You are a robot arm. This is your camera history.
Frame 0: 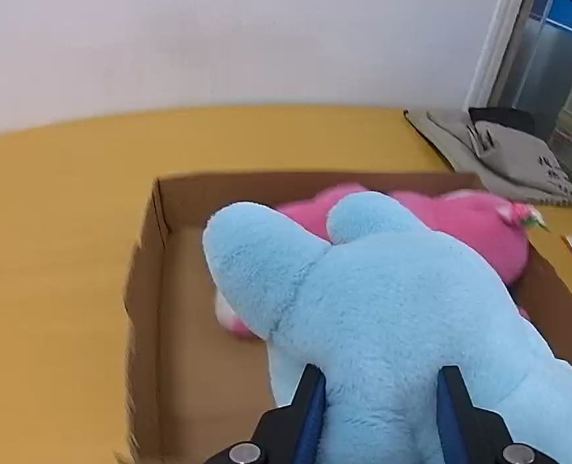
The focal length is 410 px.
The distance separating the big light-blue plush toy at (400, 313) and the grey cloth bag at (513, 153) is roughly thirty-one inches.
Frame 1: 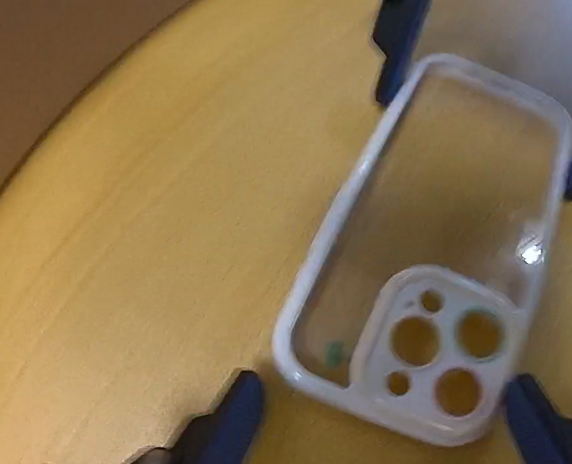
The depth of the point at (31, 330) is six inches.
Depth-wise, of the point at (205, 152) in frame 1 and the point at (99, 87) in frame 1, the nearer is the point at (205, 152) in frame 1.
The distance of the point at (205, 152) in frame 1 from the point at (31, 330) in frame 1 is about five inches.
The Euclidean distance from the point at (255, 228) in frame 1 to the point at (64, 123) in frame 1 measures five inches.
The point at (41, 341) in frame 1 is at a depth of six inches.
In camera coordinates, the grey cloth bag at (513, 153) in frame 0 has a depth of twenty-nine inches.
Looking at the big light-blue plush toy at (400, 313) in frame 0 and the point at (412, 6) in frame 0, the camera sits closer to the big light-blue plush toy at (400, 313) in frame 0.
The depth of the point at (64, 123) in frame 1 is eight inches.
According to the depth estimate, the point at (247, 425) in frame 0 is thirteen inches from the camera.
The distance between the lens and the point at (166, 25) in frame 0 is thirty inches.
